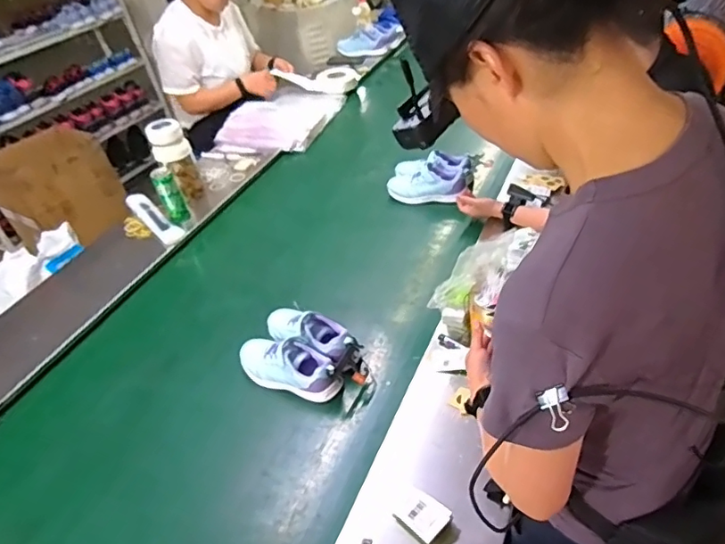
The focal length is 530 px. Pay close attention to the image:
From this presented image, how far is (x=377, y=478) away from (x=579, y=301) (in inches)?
21.61

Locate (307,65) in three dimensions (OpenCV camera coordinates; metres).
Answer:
(-0.210, -0.840, 2.395)

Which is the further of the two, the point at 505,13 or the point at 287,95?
the point at 287,95

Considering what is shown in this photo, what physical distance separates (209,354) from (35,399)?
346 mm

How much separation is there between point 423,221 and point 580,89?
1046 mm

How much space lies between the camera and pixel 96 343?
1254 millimetres

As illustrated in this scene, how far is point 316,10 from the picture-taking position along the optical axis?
241.6 cm

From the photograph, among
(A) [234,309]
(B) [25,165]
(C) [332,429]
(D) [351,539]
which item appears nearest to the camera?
(D) [351,539]

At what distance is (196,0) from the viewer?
1919 millimetres

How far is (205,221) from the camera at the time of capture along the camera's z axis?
1601 millimetres

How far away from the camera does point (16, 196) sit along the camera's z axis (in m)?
2.388

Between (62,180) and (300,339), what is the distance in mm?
1773

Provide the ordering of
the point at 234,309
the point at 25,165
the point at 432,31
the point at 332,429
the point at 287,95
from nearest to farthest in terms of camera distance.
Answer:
the point at 432,31 < the point at 332,429 < the point at 234,309 < the point at 287,95 < the point at 25,165

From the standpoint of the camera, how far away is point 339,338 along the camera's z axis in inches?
40.69

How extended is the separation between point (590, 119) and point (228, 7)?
6.206 feet

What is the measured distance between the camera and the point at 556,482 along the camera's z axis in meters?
0.503

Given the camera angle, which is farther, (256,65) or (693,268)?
(256,65)

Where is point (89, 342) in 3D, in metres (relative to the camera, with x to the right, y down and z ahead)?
(-0.598, 0.167, 1.263)

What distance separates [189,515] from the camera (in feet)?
2.893

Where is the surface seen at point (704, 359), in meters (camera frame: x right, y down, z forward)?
(0.339, 0.086, 0.484)

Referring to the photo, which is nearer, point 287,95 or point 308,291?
point 308,291

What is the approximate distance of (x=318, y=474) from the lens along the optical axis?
2.938 feet

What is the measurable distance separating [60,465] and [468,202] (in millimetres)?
1031
